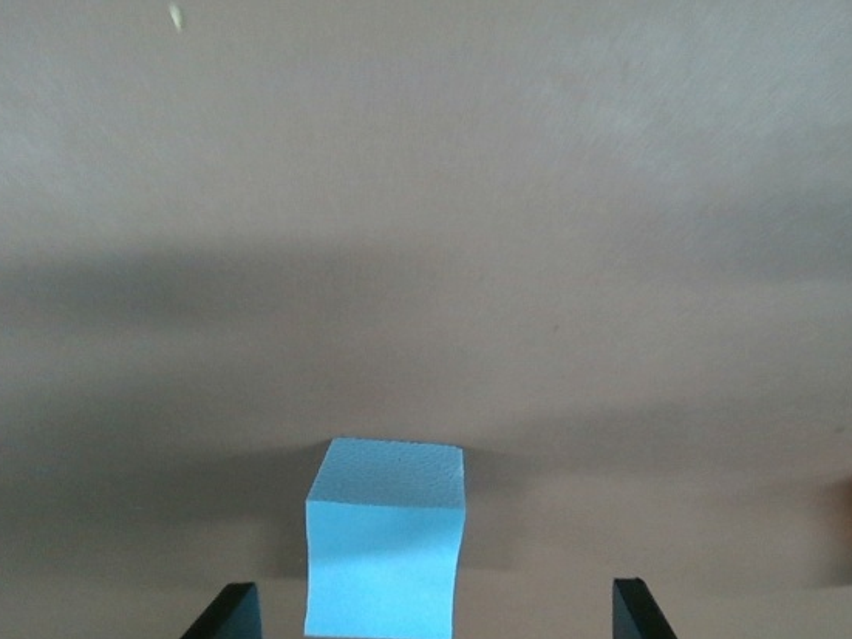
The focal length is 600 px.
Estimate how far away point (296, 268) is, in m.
0.252
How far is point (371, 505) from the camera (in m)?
0.217
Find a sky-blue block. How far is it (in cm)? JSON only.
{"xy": [385, 506], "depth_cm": 21.8}
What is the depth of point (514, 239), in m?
0.253
